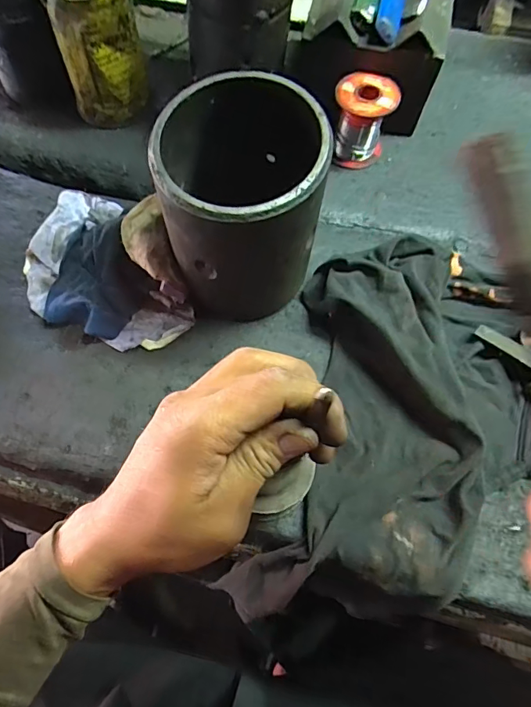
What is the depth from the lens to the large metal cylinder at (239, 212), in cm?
33.0
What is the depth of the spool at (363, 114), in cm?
41.0
